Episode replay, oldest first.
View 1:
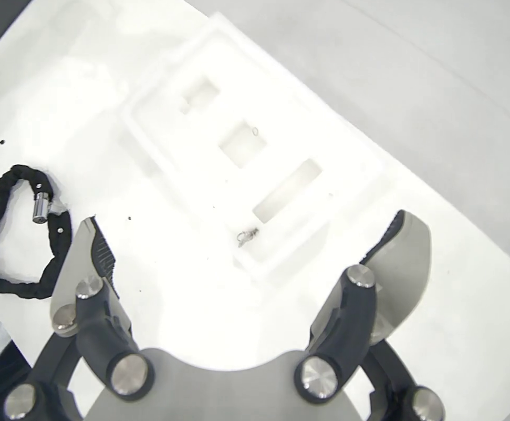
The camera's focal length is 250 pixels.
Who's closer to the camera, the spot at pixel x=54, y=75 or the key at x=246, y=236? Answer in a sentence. The key at x=246, y=236 is closer to the camera.
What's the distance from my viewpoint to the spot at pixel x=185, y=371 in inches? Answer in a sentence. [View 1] It's roughly 2.4 inches from the lens.
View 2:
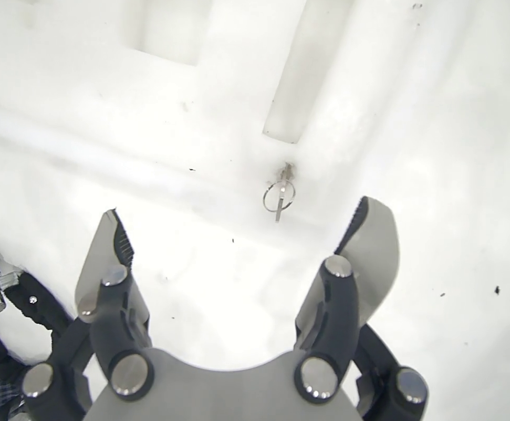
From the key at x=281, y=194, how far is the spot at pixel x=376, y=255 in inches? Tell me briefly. approx 3.0 inches
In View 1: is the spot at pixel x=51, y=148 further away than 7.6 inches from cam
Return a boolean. True
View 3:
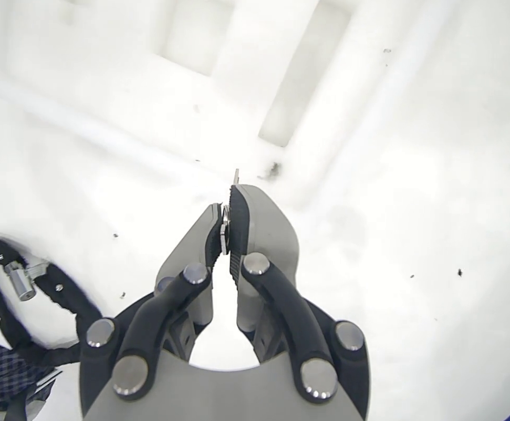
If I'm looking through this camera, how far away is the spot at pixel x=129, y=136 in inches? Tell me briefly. Estimated at 7.3 inches.
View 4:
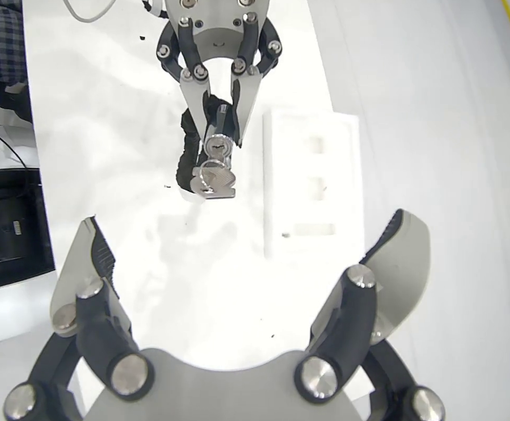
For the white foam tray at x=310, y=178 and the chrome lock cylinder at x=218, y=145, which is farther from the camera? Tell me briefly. Probably the white foam tray.
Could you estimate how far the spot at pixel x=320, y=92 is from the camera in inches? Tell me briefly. Around 22.3 inches.
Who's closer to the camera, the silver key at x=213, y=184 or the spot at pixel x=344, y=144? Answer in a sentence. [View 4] The silver key at x=213, y=184 is in front.
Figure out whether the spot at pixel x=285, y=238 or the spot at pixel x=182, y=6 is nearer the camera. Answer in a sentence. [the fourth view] The spot at pixel x=182, y=6 is nearer the lens.
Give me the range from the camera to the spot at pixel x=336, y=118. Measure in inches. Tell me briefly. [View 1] Close to 12.2 inches.
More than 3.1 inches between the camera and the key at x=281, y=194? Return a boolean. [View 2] True
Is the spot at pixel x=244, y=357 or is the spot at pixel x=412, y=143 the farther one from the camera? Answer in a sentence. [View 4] The spot at pixel x=412, y=143 is the more distant one.
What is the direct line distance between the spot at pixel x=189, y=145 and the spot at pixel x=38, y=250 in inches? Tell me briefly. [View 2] About 8.7 inches, straight-line.
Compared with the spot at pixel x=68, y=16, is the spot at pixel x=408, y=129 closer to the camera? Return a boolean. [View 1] False
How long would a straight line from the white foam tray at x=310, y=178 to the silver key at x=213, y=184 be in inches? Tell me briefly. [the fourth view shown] Around 14.6 inches, point to point.
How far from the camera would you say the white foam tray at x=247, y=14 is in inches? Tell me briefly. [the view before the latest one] About 6.2 inches from the camera.
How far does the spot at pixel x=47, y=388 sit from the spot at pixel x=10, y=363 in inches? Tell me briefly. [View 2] Looks like 15.6 inches.
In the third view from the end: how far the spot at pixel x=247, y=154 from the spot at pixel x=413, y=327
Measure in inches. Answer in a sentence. That's roughly 8.4 inches.
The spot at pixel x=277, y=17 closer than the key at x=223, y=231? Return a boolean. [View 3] False
